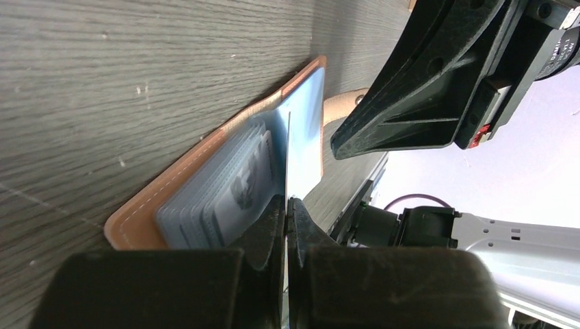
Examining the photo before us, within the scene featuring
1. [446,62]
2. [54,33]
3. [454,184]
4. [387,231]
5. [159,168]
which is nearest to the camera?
[54,33]

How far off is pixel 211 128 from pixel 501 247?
372mm

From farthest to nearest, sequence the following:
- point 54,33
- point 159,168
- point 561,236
point 561,236 > point 159,168 > point 54,33

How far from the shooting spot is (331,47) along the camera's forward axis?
0.704 ft

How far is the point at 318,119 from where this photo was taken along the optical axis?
0.683 feet

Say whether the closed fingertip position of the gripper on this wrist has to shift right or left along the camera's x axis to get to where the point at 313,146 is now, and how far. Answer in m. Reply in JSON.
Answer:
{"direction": "right", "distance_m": 0.019}

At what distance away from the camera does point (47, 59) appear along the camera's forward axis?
66mm

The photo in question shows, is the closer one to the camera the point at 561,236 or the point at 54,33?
the point at 54,33

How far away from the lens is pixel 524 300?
2.105 feet

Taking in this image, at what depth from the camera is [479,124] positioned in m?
0.176

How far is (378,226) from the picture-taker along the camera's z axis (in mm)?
431

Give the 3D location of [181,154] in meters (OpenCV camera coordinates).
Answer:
(-0.041, -0.004, 0.111)

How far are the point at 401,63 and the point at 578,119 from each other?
23.05 inches

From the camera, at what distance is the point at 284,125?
156 millimetres

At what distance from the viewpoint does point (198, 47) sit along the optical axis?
0.104 metres

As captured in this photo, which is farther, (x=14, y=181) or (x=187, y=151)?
(x=187, y=151)

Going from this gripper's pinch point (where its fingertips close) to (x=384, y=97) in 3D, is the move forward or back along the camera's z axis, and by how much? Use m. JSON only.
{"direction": "forward", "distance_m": 0.026}

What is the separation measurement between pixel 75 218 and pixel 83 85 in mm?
36

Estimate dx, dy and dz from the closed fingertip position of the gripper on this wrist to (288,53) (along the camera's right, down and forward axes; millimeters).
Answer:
(2, -80, 13)

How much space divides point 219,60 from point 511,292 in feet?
2.666

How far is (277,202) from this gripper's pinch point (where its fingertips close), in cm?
2.1

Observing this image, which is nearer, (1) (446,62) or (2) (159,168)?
(2) (159,168)

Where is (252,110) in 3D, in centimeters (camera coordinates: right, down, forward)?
(-1.8, -2.7, 14.1)

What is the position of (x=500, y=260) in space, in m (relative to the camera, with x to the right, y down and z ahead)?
(0.247, 0.110, 0.343)

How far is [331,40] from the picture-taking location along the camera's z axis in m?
0.211

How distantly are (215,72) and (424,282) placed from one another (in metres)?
0.106

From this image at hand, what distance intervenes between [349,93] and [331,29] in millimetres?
54
